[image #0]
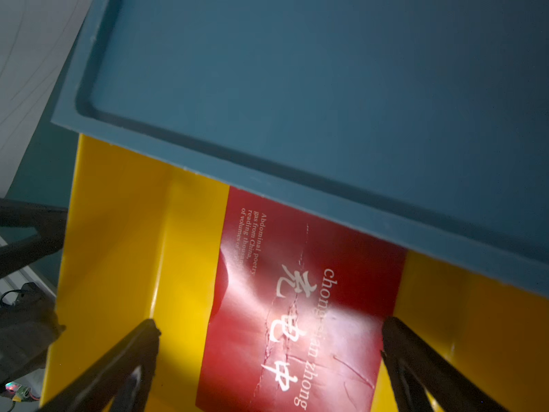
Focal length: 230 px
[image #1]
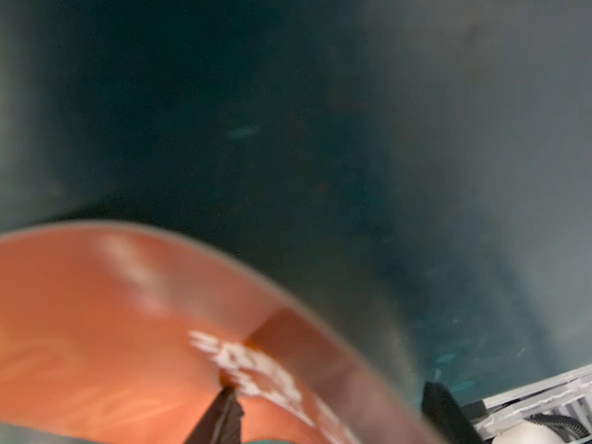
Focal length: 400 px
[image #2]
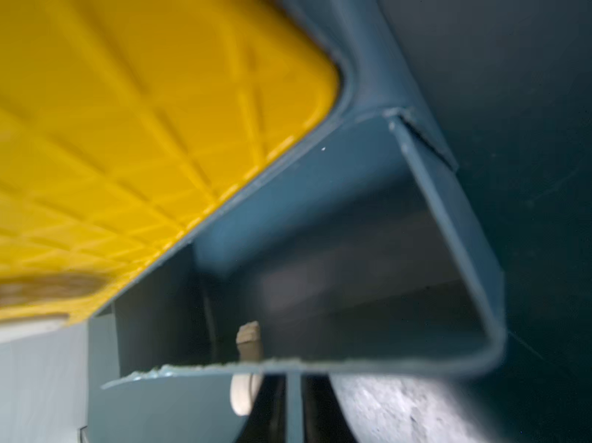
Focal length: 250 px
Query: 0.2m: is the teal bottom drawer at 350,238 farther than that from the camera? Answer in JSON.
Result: {"value": false}
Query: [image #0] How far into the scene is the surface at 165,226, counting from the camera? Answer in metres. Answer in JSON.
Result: {"value_m": 0.163}
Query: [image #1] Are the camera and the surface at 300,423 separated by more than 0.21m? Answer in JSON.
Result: {"value": false}
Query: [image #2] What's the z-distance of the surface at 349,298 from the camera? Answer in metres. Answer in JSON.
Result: {"value_m": 0.121}
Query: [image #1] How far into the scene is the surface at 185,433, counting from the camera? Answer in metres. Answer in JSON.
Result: {"value_m": 0.123}
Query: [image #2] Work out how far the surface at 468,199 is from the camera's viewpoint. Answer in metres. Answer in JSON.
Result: {"value_m": 0.093}
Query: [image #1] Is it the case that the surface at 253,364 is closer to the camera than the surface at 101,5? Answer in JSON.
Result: {"value": false}
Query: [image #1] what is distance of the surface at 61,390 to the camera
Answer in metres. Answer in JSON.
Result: {"value_m": 0.083}
